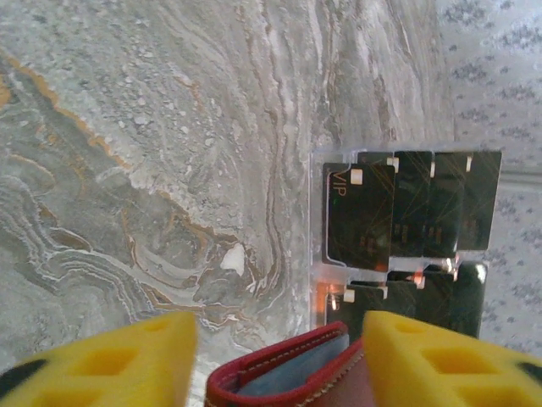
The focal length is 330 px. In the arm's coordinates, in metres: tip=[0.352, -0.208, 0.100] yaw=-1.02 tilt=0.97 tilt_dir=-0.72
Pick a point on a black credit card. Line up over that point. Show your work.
Black credit card: at (358, 190)
Spot straight below the gripper: (119, 264)
Error right in the picture: about 0.172 m
Error up in the picture: about 0.012 m
Picture right, in the arm's axes = (cos(yaw), sin(yaw)) = (cos(-1.02), sin(-1.02)) = (0.523, -0.852)
Picture up, in the arm's axes = (-sin(yaw), cos(yaw)) = (0.852, 0.523)
Move = error right * picture right + error up * picture up = 0.172 * (0.523, -0.852) + 0.012 * (0.852, 0.523) = (0.100, -0.140) m
New position = tip + move = (0.352, -0.208) + (0.100, -0.140) = (0.452, -0.348) m
Distance to move = sqrt(0.100^2 + (-0.140)^2) = 0.172 m
Lined up already (within 0.02 m)? 0.172 >= 0.02, so no
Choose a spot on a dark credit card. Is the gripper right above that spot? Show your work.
Dark credit card: at (446, 188)
Spot straight below the gripper: (119, 264)
Error right in the picture: about 0.219 m
Error up in the picture: about 0.012 m
Picture right, in the arm's axes = (cos(yaw), sin(yaw)) = (cos(-1.02), sin(-1.02)) = (0.523, -0.852)
Picture up, in the arm's axes = (-sin(yaw), cos(yaw)) = (0.852, 0.523)
Move = error right * picture right + error up * picture up = 0.219 * (0.523, -0.852) + 0.012 * (0.852, 0.523) = (0.125, -0.180) m
New position = tip + move = (0.352, -0.208) + (0.125, -0.180) = (0.477, -0.388) m
Distance to move = sqrt(0.125^2 + (-0.180)^2) = 0.219 m
Lined up (within 0.02 m)? 0.219 >= 0.02, so no
